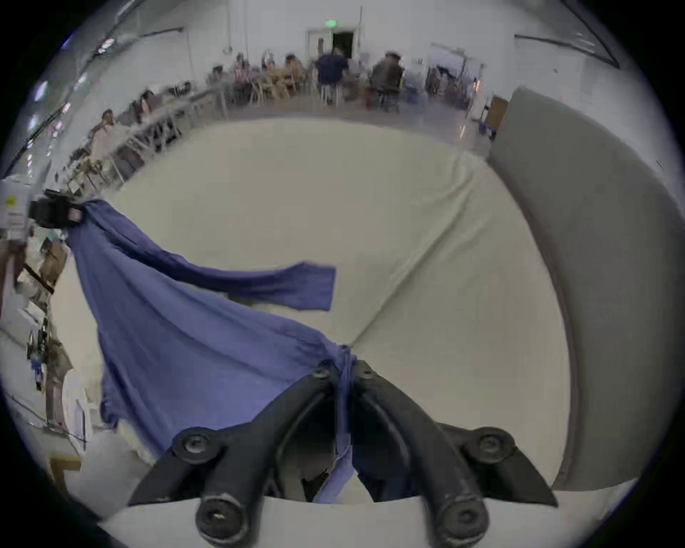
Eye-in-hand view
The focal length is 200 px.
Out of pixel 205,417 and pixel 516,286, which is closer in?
pixel 205,417
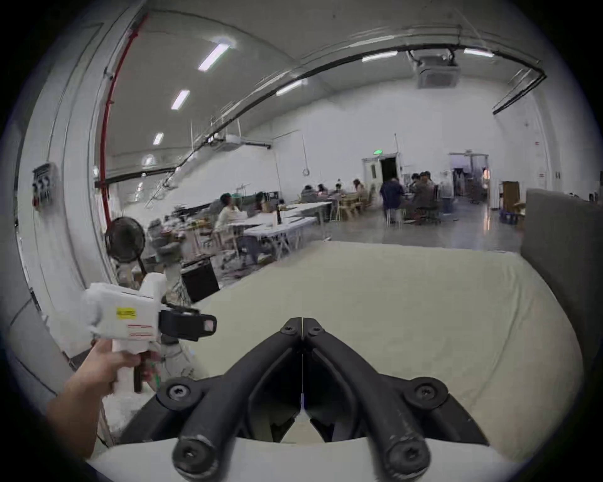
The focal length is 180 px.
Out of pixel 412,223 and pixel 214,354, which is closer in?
pixel 214,354
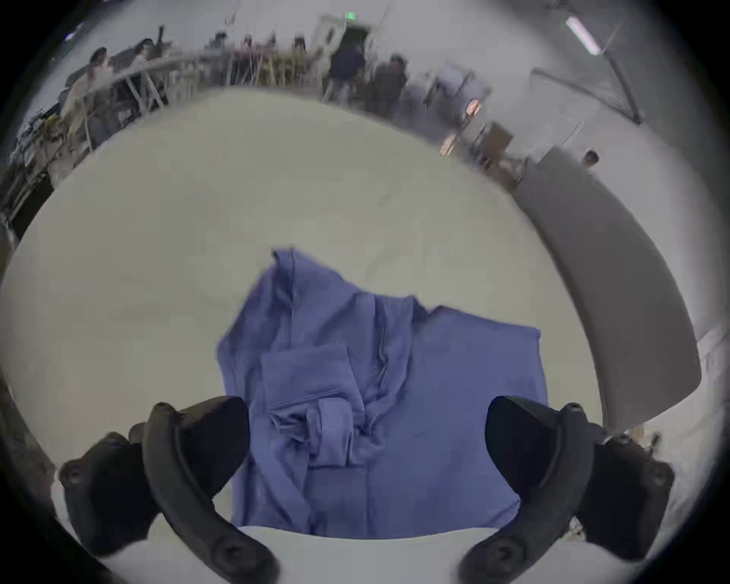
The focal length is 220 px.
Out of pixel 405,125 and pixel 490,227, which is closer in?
pixel 490,227
